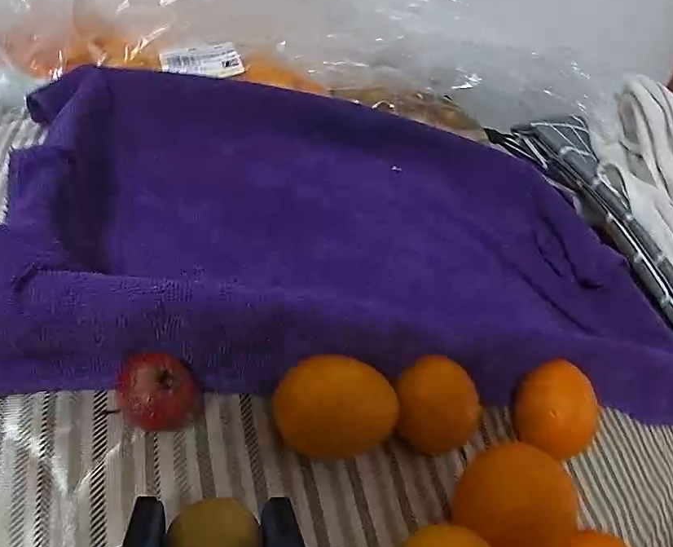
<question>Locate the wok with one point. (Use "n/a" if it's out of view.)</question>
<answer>n/a</answer>
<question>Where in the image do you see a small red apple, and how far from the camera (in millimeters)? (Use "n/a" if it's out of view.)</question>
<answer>(156, 390), 129 millimetres</answer>
